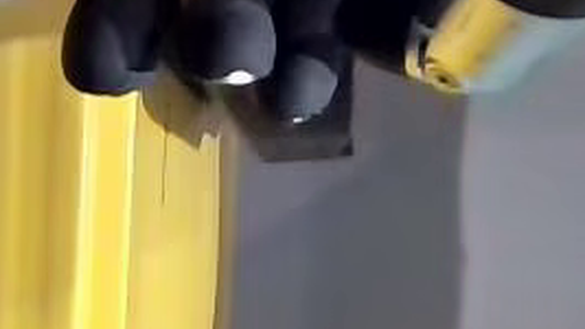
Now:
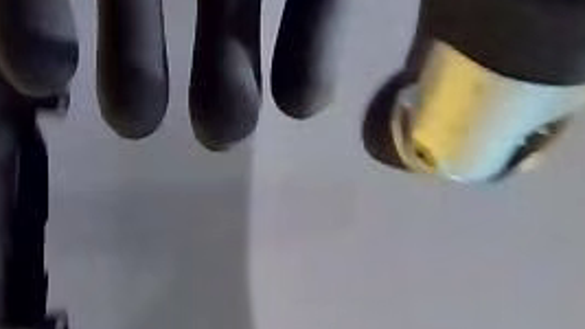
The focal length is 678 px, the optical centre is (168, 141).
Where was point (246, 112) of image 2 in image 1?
moved
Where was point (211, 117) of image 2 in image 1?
moved
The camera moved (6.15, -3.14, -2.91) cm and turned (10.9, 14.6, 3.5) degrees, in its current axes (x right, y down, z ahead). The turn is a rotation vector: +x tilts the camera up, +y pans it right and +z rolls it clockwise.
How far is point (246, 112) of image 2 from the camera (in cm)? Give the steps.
Match in image 1: it moved, so can't triangulate
Estimated depth: about 14.5 cm
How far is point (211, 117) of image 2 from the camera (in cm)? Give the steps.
Match in image 1: it moved, so can't triangulate
Estimated depth: about 14.5 cm
